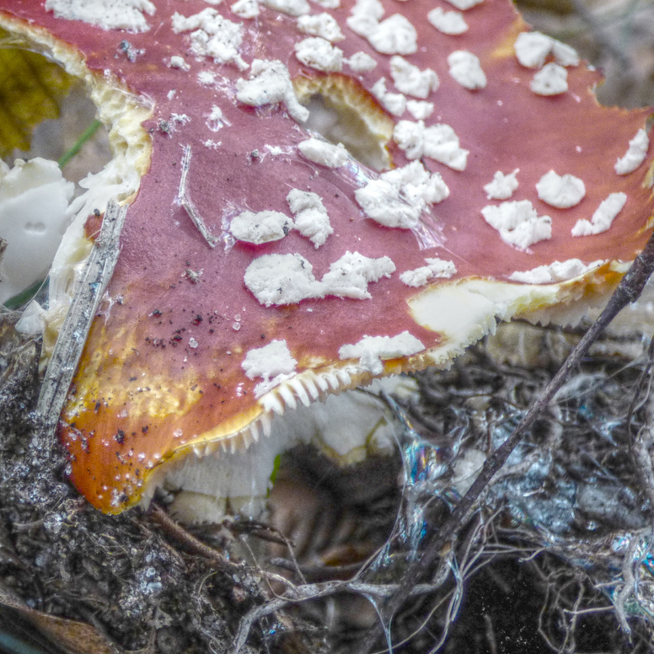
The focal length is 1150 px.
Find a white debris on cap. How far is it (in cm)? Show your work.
Location: (305, 284)
Endpoints: (244, 281), (394, 268)
Size in the image = √((394 - 244)² + (281 - 268)²) = 151 px
True size ≈ 1.9 cm
Depth = focal length · true size / size in the image = 1150 · 1.9 / 151 = 14.5 cm
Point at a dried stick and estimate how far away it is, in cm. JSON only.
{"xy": [538, 408], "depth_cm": 14.9}
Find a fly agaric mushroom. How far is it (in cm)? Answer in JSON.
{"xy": [227, 152], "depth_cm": 15.6}
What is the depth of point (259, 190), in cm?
15.4
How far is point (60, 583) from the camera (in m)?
0.16
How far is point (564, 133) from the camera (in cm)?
18.0
